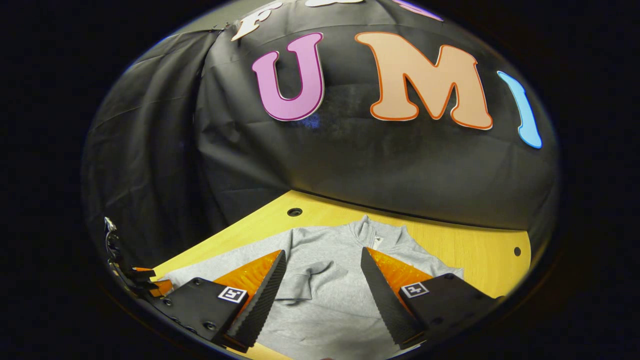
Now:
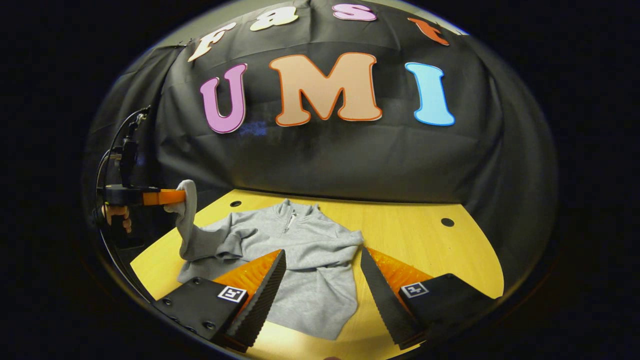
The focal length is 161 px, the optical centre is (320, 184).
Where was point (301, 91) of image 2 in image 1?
[405, 76]
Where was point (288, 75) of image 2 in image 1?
[384, 53]
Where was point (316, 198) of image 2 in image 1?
[399, 216]
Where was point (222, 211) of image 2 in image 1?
[277, 221]
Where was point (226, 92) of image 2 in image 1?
[291, 68]
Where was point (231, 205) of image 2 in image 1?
[288, 213]
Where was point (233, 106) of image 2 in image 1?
[304, 86]
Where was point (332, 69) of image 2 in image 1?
[438, 58]
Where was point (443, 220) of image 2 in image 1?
[515, 249]
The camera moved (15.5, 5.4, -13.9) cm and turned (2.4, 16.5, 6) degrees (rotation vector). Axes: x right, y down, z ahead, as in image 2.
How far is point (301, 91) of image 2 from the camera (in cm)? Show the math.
Match in image 1: (405, 76)
Lens distortion: too large to triangulate
Estimated depth ~ 46.6 cm
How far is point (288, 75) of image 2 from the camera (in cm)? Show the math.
Match in image 1: (384, 53)
Lens distortion: too large to triangulate
Estimated depth ~ 43.7 cm
